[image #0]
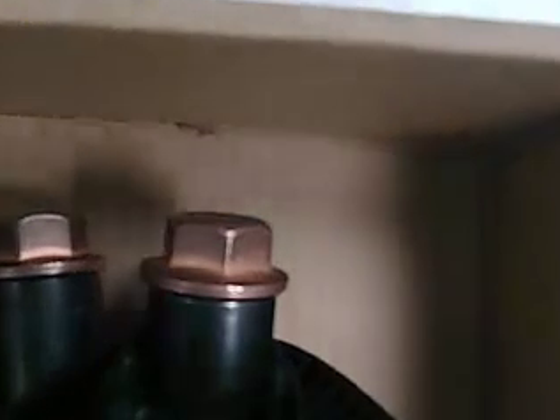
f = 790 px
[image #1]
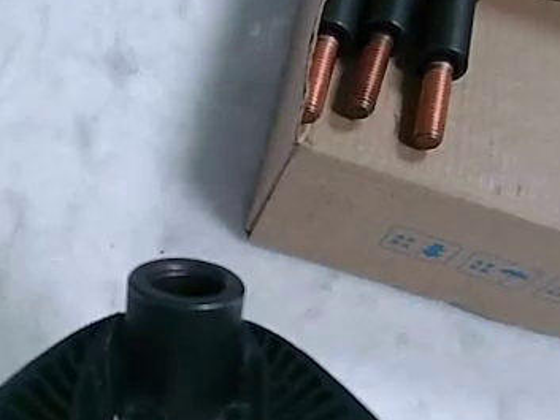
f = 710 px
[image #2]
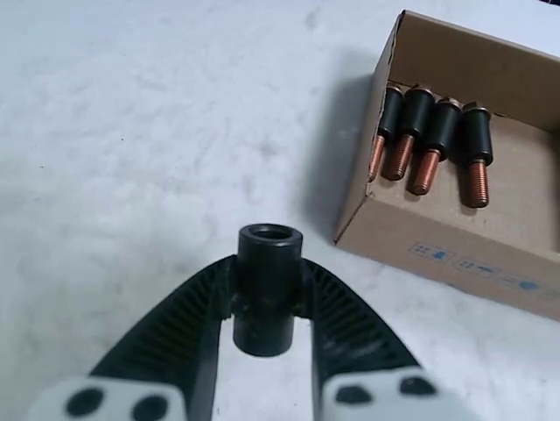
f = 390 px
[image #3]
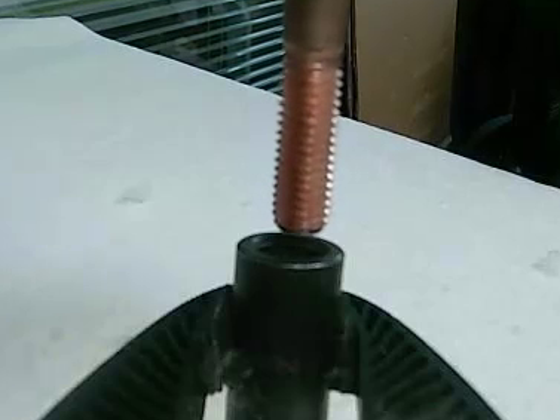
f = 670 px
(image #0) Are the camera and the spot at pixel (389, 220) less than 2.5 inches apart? no
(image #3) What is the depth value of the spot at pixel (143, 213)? The picture puts the spot at pixel (143, 213) at a depth of 15.6 inches.
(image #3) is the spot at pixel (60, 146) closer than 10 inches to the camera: no
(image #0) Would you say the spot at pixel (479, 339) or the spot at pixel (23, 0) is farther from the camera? Given the spot at pixel (479, 339) and the spot at pixel (23, 0), the farther one from the lens is the spot at pixel (479, 339).
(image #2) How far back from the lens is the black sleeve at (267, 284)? Relative to the camera, the black sleeve at (267, 284) sits at a depth of 4.9 inches.
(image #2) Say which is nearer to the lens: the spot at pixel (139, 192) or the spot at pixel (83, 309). In the depth comparison of the spot at pixel (139, 192) and the spot at pixel (83, 309), the closer one is the spot at pixel (83, 309).
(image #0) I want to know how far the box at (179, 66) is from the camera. The box at (179, 66) sits 3.9 inches from the camera.
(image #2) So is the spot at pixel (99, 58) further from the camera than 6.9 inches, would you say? yes
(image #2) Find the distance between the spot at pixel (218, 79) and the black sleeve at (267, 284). From the spot at pixel (218, 79) to the black sleeve at (267, 284) it is 7.3 inches.
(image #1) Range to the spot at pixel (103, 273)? The range from the camera to the spot at pixel (103, 273) is 7.7 inches.
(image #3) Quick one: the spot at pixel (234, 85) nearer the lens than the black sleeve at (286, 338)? no
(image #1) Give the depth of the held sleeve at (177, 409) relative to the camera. In camera coordinates, the held sleeve at (177, 409) has a depth of 4.6 inches.
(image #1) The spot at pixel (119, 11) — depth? The spot at pixel (119, 11) has a depth from the camera of 9.6 inches.
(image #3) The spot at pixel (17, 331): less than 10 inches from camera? no
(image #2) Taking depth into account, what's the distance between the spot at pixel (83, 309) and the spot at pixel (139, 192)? The segment joining the spot at pixel (83, 309) and the spot at pixel (139, 192) has a length of 2.6 inches.
